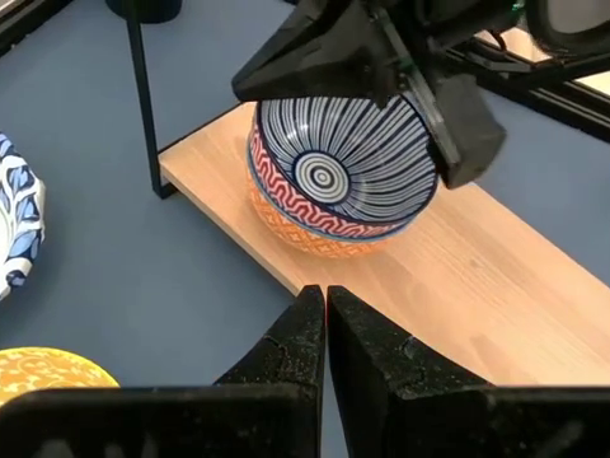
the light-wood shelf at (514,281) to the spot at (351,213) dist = 157 mm
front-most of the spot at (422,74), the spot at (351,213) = the spot at (422,74)
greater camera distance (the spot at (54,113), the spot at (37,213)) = the spot at (54,113)
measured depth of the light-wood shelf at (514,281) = 332 mm
